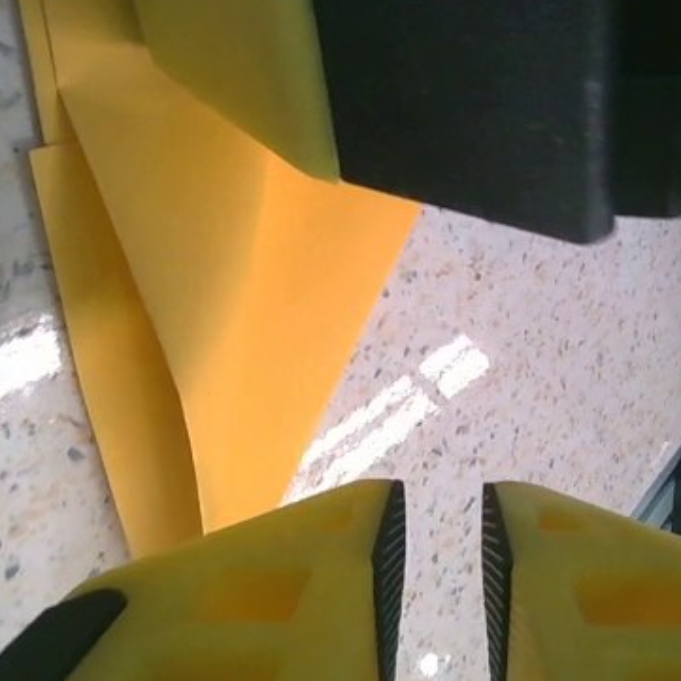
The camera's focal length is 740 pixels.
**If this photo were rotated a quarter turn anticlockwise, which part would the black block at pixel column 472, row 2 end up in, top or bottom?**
top

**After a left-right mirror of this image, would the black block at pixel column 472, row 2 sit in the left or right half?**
left

